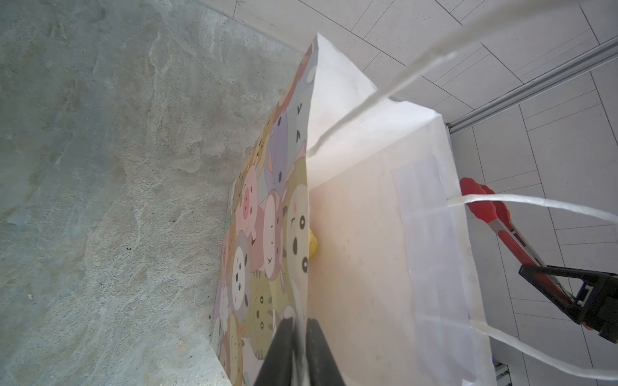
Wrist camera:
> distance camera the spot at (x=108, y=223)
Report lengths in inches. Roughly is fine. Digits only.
10
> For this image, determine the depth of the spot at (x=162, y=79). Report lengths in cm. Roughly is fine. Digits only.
33
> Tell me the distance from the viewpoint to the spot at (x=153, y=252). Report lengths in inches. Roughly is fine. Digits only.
11
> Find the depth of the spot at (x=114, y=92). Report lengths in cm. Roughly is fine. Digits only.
29
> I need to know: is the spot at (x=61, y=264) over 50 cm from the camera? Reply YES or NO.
NO
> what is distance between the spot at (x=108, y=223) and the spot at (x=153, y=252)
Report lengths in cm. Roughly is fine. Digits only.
6
